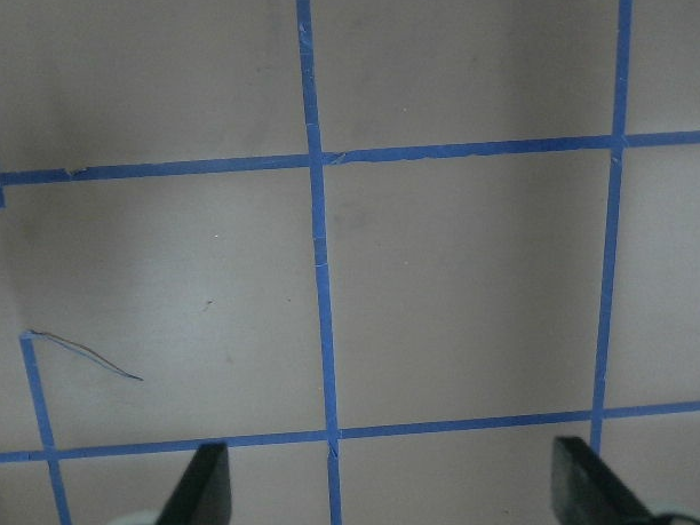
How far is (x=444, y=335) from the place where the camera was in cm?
45.5

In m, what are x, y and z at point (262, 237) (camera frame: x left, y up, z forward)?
(0.070, 0.020, 0.426)

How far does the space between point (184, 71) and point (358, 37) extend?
0.13m

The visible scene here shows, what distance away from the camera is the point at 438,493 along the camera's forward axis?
49.4 centimetres

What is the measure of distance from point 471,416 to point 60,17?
1.497 ft

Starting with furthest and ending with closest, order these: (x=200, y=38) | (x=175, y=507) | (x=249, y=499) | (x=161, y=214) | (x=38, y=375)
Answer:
(x=249, y=499) → (x=38, y=375) → (x=161, y=214) → (x=200, y=38) → (x=175, y=507)

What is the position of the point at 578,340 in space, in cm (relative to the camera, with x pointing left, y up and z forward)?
(-19.8, -6.7, 46.2)

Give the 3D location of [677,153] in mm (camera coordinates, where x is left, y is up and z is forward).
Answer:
(-262, 87, 425)

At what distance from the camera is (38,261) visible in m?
0.42

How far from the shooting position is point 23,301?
0.43 metres

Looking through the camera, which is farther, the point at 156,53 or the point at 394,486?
the point at 394,486

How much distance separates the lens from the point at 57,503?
0.48m

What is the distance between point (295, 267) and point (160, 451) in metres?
0.21

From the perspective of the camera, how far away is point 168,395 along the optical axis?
45.6 cm

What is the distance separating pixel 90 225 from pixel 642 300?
1.505 feet

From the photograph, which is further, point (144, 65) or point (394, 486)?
point (394, 486)

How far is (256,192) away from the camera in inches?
16.40

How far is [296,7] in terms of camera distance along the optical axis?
15.13 inches

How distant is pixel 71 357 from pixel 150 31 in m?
0.27

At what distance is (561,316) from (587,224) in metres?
0.08

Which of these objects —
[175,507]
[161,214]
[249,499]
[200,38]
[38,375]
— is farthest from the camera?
[249,499]

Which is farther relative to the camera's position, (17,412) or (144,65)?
(17,412)

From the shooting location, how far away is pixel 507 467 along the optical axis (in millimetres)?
490
